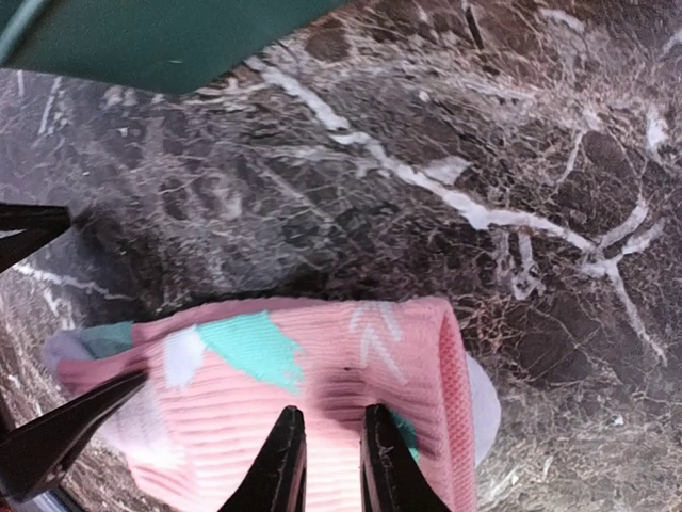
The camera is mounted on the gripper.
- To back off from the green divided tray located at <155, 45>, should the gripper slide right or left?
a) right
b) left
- a
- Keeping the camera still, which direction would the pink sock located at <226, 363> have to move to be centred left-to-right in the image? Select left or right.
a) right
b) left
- a
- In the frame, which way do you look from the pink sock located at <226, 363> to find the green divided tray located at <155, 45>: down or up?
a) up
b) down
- a
